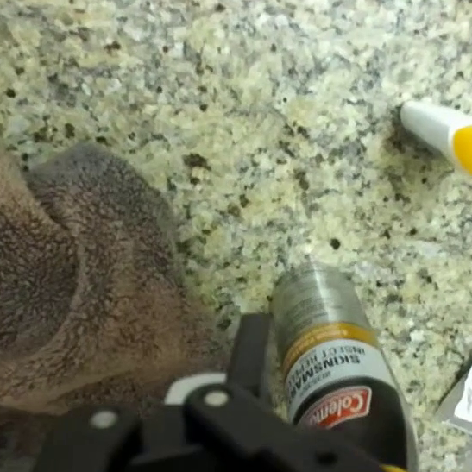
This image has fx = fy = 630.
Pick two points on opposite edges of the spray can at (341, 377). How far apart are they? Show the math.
Actual size ~ 4.7 cm
Edges: (287, 402), (385, 358)
Apparent size = sqrt((385 - 287)**2 + (402 - 358)**2) = 107 px
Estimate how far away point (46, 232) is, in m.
0.27
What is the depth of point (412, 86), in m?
0.34
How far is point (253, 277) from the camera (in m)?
0.38
